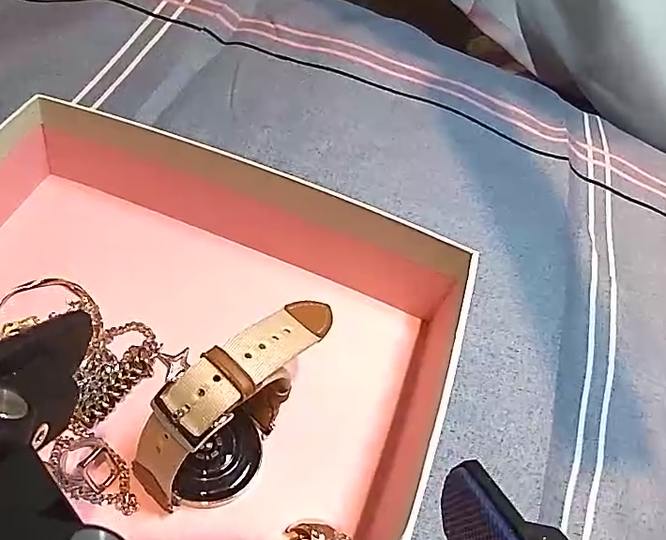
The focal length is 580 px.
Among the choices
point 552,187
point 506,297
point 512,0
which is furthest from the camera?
point 512,0

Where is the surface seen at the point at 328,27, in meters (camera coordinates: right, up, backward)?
(0.003, 0.169, -0.380)

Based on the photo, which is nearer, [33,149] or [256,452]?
[256,452]

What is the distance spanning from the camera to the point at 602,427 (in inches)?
9.87

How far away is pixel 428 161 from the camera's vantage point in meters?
0.314

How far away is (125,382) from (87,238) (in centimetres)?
7.4

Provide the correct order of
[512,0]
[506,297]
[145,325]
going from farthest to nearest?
[512,0] > [506,297] > [145,325]

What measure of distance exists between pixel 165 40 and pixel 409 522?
0.313 meters

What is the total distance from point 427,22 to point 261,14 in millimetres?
256

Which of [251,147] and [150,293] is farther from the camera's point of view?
[251,147]

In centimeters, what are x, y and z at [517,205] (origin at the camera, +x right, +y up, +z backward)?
(10.5, 3.6, -31.2)

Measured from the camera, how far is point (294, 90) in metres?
0.328

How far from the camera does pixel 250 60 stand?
1.116 ft

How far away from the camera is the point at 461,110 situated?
1.152 ft

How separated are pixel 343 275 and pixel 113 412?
11.2 cm

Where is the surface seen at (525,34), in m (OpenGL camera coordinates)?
(0.194, 0.223, -0.502)

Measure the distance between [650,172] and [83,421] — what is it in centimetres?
39.5

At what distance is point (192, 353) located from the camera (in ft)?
0.711

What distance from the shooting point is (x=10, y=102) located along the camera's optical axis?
0.918 feet

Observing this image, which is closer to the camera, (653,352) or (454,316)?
(454,316)

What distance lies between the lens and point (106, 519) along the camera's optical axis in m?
0.169

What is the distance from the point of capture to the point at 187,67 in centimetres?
32.6
